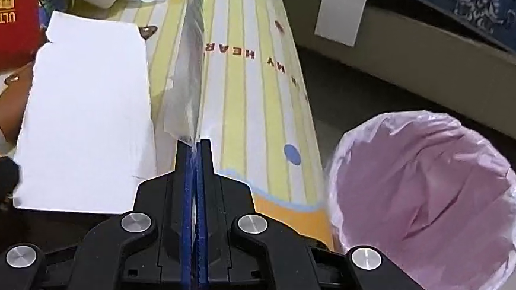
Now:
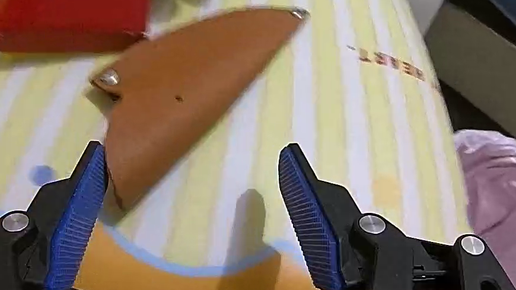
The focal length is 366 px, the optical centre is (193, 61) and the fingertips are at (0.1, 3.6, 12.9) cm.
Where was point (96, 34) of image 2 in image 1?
[11, 55]
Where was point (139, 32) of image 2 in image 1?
[34, 52]
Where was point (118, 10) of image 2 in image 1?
[20, 39]
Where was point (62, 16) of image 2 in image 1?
out of view
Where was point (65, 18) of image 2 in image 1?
out of view
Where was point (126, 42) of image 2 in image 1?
[27, 60]
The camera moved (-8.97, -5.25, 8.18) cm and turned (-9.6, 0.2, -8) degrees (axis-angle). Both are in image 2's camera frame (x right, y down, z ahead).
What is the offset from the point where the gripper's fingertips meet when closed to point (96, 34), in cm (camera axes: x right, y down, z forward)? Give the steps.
Match in image 1: (11, 55)
Lens distortion: too large to triangulate
Estimated depth ≈ 16.7 cm
Right of the camera = (x − centre x) × depth / focal length = (96 − 193) × 16.7 / 366 = -4.4 cm
Down from the camera = (y − centre y) × depth / focal length = (34 − 61) × 16.7 / 366 = -1.2 cm
From the fingertips = (right, down, depth) − fingertips = (-4.4, -1.2, 16.7) − (0.1, 3.6, 12.9) = (-4.5, -4.8, 3.8) cm
Between the fingers? no
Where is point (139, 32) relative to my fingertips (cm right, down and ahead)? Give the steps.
Match in image 1: (34, 52)
Lens distortion: too large to triangulate
Estimated depth ≈ 17.2 cm
Right of the camera = (x − centre x) × depth / focal length = (139 − 193) × 17.2 / 366 = -2.5 cm
Down from the camera = (y − centre y) × depth / focal length = (32 − 61) × 17.2 / 366 = -1.4 cm
From the fingertips = (right, down, depth) − fingertips = (-2.5, -1.4, 17.2) − (0.1, 3.6, 12.9) = (-2.6, -5.0, 4.3) cm
Between the fingers? no
